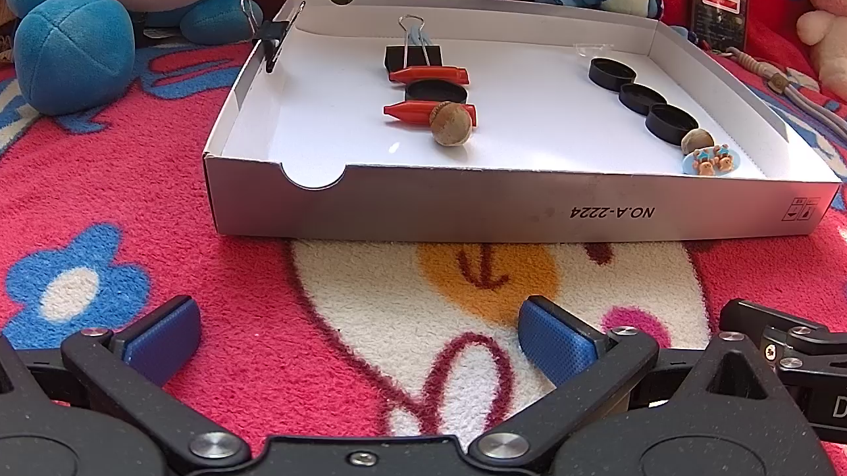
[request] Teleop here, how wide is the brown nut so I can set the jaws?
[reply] Approximately 1.9 cm
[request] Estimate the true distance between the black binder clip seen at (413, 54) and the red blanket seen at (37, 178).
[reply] Approximately 21.9 cm
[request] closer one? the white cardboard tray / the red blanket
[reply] The white cardboard tray
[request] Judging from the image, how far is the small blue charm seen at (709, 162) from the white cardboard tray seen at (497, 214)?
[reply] Approximately 14.4 cm
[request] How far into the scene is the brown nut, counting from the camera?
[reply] Approximately 21.8 cm
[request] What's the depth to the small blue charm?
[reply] Approximately 21.1 cm
